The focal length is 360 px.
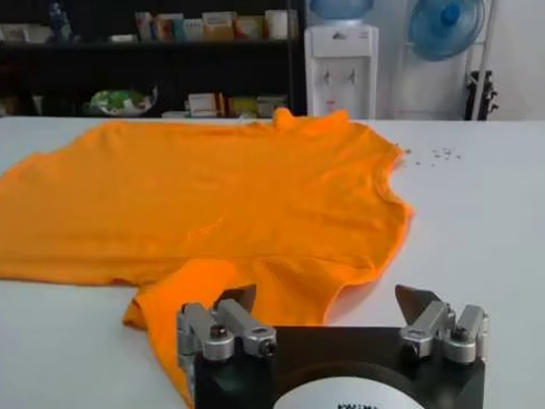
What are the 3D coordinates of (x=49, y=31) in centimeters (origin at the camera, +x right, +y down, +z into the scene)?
(-116.9, -91.0, 203.7)

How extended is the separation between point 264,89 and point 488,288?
6.025 ft

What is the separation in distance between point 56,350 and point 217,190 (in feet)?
0.78

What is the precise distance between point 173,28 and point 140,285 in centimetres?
187.1

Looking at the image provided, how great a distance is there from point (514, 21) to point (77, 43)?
2072 mm

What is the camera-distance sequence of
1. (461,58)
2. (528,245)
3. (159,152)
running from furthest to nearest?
(461,58), (159,152), (528,245)

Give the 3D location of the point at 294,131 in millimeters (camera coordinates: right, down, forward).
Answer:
(39, -124, 622)

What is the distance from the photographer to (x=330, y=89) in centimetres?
155.4

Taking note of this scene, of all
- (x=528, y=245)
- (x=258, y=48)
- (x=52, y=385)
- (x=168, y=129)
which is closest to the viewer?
(x=52, y=385)

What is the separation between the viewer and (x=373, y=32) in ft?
4.58

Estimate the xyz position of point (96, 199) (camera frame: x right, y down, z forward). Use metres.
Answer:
(-0.215, -0.006, 0.469)

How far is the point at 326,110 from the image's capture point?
161.4 cm

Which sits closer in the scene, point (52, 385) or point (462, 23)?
point (52, 385)

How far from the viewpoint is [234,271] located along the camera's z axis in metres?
0.31

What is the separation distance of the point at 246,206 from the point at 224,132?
26.4 centimetres

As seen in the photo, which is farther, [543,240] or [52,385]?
[543,240]

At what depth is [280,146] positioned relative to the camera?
572 mm

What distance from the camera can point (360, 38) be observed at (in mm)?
1406

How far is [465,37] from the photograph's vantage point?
1277 millimetres

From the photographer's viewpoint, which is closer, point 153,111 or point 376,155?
point 376,155

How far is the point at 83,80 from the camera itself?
2.19 m

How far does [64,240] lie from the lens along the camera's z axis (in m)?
0.39

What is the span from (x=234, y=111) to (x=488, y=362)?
6.184 ft
